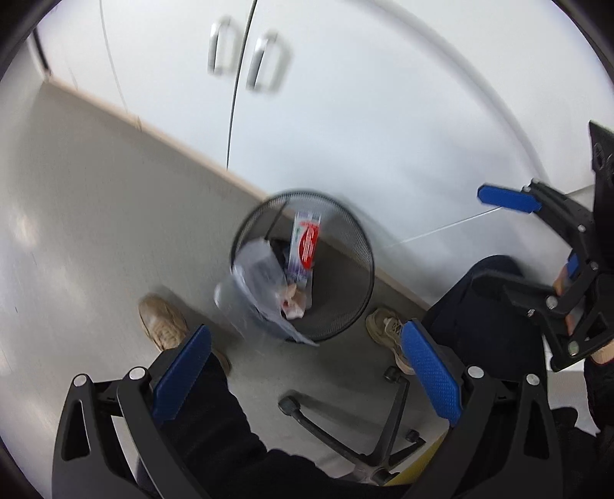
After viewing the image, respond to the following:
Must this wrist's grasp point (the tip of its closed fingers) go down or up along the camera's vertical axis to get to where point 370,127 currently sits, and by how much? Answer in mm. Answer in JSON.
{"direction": "up", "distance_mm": 187}

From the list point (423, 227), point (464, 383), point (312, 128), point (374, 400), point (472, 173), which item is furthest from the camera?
point (374, 400)

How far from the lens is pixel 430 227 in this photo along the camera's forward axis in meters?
0.356

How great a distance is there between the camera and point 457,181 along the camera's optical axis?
0.240 metres

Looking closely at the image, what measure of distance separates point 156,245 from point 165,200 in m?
0.131

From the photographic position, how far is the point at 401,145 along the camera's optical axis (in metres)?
0.245

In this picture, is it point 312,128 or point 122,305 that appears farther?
point 122,305

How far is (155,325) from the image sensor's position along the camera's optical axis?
0.469 meters

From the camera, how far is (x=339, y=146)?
0.996 ft

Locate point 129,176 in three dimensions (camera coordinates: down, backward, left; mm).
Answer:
(-242, -551, 544)

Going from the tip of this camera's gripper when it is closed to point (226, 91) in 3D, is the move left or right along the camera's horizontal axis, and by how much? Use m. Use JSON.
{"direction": "left", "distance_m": 0.120}

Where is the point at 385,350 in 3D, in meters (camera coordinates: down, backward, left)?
(0.322, -0.722, -0.269)

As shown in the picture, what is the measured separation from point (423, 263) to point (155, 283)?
0.677 meters

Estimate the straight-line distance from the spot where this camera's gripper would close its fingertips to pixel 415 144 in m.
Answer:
0.230

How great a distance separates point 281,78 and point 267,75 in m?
0.019

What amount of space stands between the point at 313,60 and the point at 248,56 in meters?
0.088

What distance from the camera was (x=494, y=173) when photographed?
19.0 centimetres

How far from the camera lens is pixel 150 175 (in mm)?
574

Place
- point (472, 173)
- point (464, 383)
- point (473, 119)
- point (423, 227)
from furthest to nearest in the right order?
1. point (423, 227)
2. point (472, 173)
3. point (473, 119)
4. point (464, 383)

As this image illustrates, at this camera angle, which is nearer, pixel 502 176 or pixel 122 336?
pixel 502 176

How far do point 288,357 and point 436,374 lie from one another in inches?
23.88

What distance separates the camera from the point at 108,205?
52.3 cm

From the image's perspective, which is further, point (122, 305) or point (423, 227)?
point (122, 305)

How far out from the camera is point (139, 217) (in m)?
0.554

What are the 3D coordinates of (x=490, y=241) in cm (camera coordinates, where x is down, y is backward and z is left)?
(-2.2, -29.2, -29.4)

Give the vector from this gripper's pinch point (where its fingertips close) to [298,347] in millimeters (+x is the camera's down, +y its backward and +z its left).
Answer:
(224, -502, 20)

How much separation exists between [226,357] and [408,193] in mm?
577
